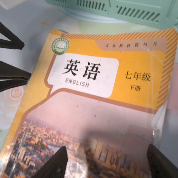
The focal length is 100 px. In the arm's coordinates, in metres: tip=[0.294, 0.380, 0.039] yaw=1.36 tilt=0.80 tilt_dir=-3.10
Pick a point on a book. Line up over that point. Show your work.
Book: at (91, 100)
Going straight down, the gripper lands at: (107, 145)
Gap right in the picture ≈ -0.018 m
Gap up in the picture ≈ 0.046 m
Picture right, in the arm's axes = (cos(yaw), sin(yaw)) = (cos(1.36), sin(1.36)) = (0.209, 0.978)
Picture up, in the arm's axes = (-sin(yaw), cos(yaw)) = (-0.978, 0.209)
Move = gap right × picture right + gap up × picture up = -0.018 × (0.209, 0.978) + 0.046 × (-0.978, 0.209) = (-0.049, -0.008) m
Goal = tip + move = (0.294, 0.380) + (-0.049, -0.008) = (0.245, 0.372) m
Length of the move = √((-0.049)² + (-0.008)²) = 0.050 m
Lined up already (within 0.02 m)? 0.050 ≥ 0.02, so no
